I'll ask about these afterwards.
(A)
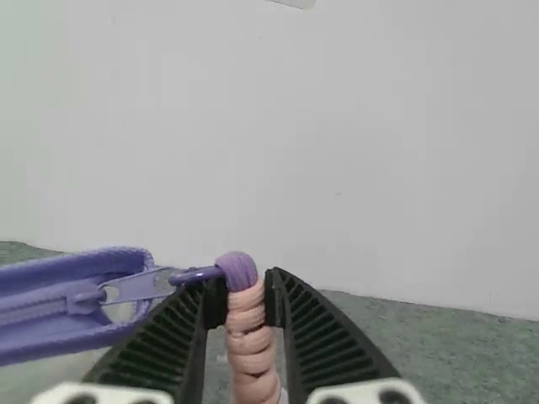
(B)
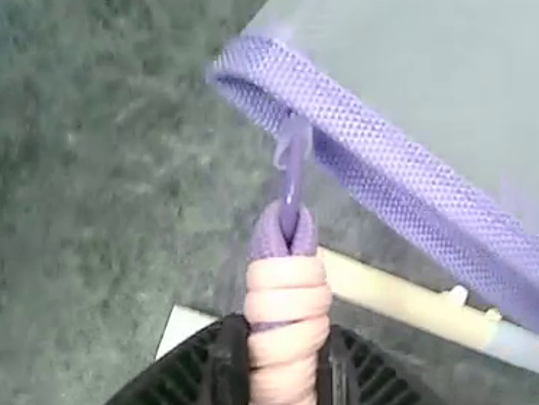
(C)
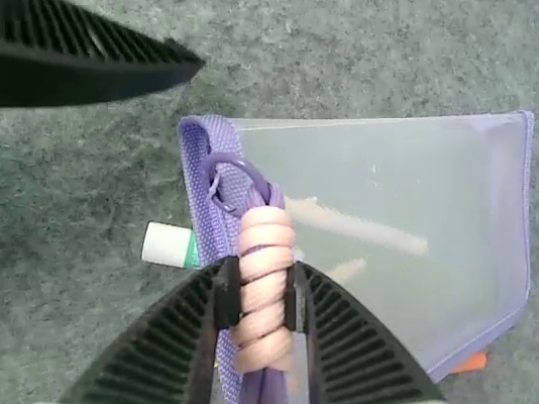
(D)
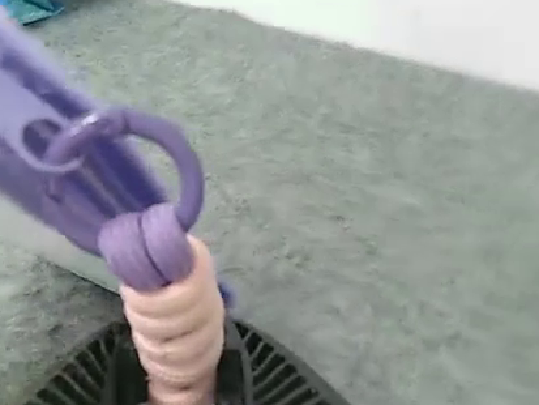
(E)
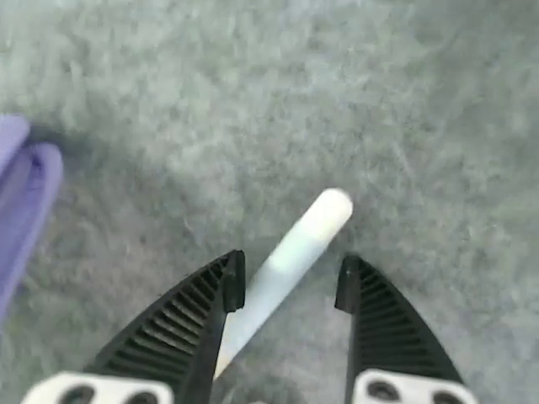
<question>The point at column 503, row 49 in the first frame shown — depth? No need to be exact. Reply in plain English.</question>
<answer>It's 0.43 metres away.</answer>
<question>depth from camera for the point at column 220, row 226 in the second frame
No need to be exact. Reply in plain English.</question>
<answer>Around 0.20 metres.</answer>
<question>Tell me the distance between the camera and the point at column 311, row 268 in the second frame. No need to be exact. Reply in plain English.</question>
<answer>Depth: 0.13 metres.</answer>
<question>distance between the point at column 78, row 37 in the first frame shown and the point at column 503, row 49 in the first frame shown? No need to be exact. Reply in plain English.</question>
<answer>approx 0.47 metres</answer>
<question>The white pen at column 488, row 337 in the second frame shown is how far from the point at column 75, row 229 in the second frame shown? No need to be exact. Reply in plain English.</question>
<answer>Best guess: 0.13 metres.</answer>
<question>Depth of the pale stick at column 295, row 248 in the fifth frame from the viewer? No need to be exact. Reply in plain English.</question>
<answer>0.12 metres.</answer>
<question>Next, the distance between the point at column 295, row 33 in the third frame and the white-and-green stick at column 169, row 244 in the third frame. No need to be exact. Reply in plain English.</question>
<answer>Somewhere around 0.15 metres.</answer>
